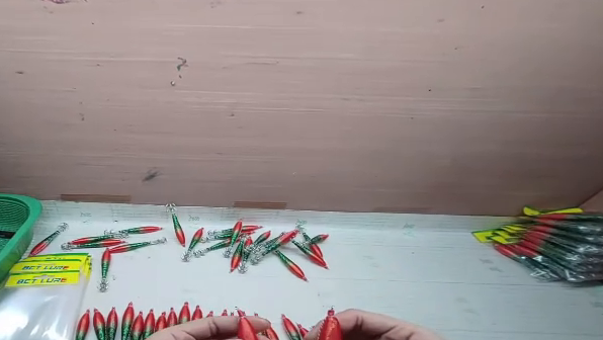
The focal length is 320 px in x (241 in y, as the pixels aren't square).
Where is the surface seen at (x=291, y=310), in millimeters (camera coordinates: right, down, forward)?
(-7, 257, 420)

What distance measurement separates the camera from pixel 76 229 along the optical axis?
0.47 metres

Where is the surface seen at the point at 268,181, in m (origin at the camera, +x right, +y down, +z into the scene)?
(-0.053, 0.023, 0.540)

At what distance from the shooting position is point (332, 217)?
627 millimetres

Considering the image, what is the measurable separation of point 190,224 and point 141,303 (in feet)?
0.72

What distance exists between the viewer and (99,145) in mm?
429

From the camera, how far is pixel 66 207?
19.18 inches

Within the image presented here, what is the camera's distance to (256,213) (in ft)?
1.89

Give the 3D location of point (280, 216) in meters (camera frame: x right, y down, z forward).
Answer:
(-0.035, 0.111, 0.593)

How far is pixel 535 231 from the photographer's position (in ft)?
2.19

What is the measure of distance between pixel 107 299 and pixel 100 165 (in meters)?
0.27

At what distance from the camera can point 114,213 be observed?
514 millimetres

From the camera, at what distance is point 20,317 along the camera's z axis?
0.27 m

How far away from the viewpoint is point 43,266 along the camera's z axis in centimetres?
35.9
